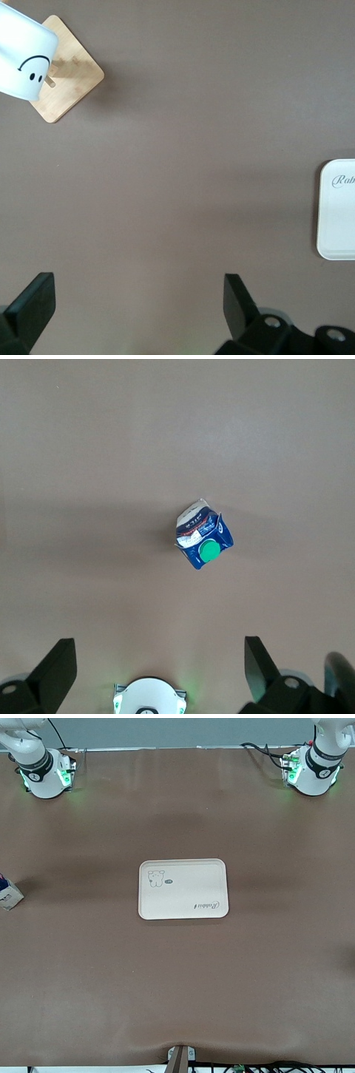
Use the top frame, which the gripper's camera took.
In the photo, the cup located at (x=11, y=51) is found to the left of the gripper.
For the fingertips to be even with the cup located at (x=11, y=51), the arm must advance 177 mm.
